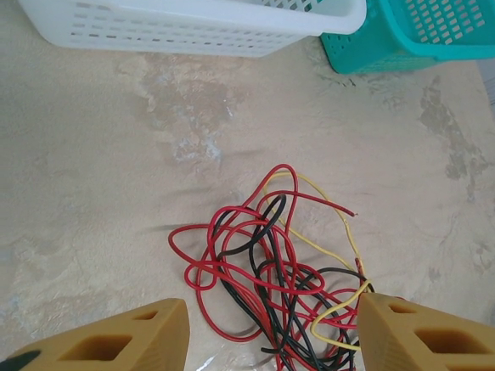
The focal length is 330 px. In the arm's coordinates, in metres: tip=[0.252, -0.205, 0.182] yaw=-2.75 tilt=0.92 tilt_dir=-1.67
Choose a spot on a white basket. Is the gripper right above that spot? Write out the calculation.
White basket: at (239, 21)
Spot straight below the gripper: (142, 302)
Gap right in the picture ≈ 0.014 m
Gap up in the picture ≈ 0.163 m
Picture right, in the arm's axes = (cos(yaw), sin(yaw)) = (cos(-2.75), sin(-2.75)) = (-0.924, -0.382)
Picture up, in the arm's axes = (-sin(yaw), cos(yaw)) = (0.382, -0.924)
Move = gap right × picture right + gap up × picture up = 0.014 × (-0.924, -0.382) + 0.163 × (0.382, -0.924) = (0.049, -0.156) m
New position = tip + move = (0.252, -0.205) + (0.049, -0.156) = (0.301, -0.361) m
Distance to move = √(0.049² + (-0.156)²) = 0.164 m
Lined up (within 0.02 m)? 0.164 ≥ 0.02, so no
